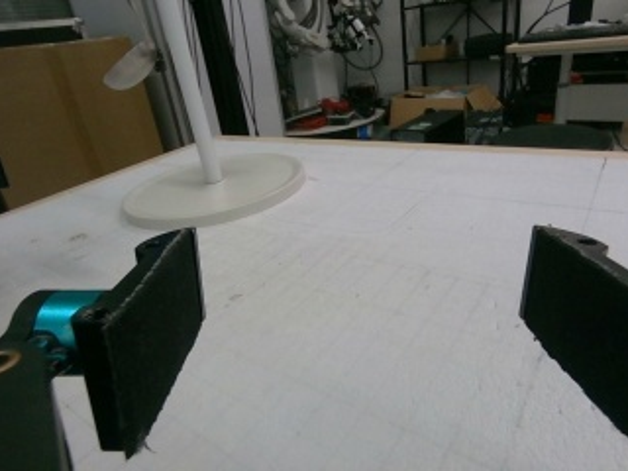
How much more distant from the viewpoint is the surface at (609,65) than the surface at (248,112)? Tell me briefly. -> About 0.49 m.
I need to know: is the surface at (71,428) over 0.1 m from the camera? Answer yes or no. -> yes
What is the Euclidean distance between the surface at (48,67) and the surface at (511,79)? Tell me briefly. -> Around 2.36 m.
